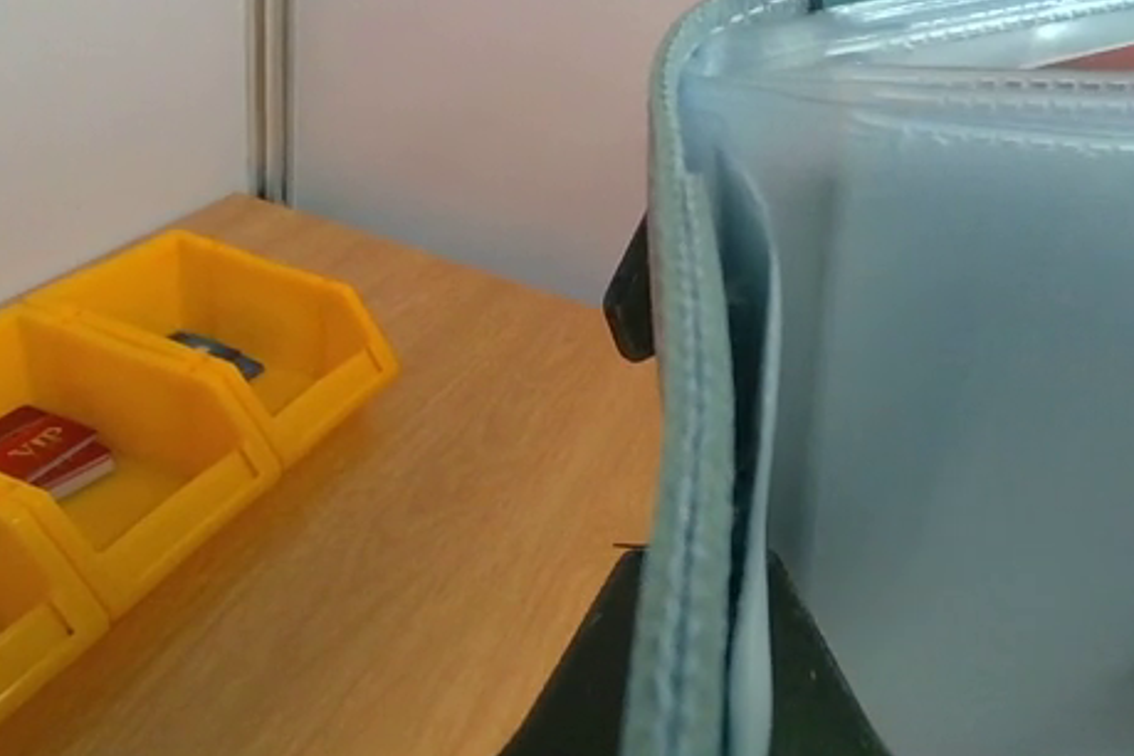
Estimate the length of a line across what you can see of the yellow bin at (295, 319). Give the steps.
True size ≈ 18.6 cm
Opposite edges: (125, 252), (362, 405)
Apparent size = √((362 − 125)² + (405 − 252)²) = 282 px
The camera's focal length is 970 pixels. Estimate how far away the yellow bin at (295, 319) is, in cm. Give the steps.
Depth = focal length × true size / apparent size = 970 × 18.6 / 282 = 64.0 cm
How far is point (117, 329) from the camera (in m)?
0.55
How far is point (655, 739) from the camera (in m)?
0.06
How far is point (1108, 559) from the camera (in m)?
0.10
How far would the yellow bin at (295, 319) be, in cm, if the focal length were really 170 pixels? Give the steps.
Depth = focal length × true size / apparent size = 170 × 18.6 / 282 = 11.2 cm
